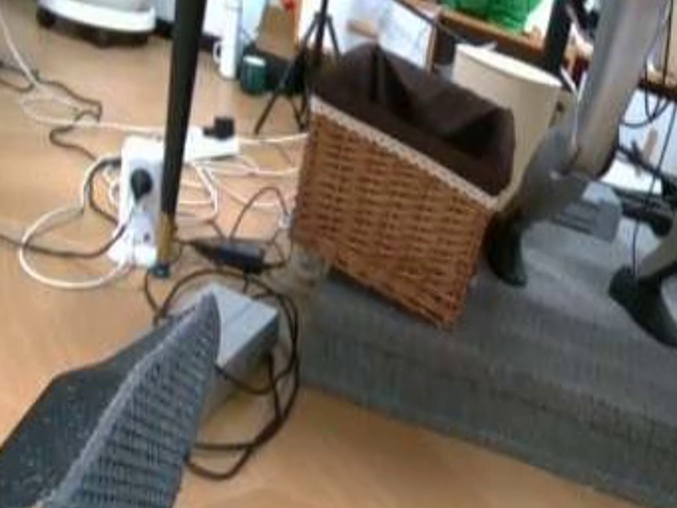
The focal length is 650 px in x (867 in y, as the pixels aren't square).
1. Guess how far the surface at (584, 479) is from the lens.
972 mm or so.
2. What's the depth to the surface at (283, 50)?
I'd estimate 2477 mm.
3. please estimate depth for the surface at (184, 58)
Somewhere near 1088 mm.
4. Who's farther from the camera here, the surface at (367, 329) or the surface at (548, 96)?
That would be the surface at (548, 96).
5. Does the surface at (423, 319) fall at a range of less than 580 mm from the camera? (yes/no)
No.
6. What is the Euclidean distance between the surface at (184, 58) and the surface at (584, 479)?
My estimate is 812 mm.
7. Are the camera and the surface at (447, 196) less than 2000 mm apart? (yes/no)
Yes.
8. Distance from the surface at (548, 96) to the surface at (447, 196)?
The distance is about 496 mm.
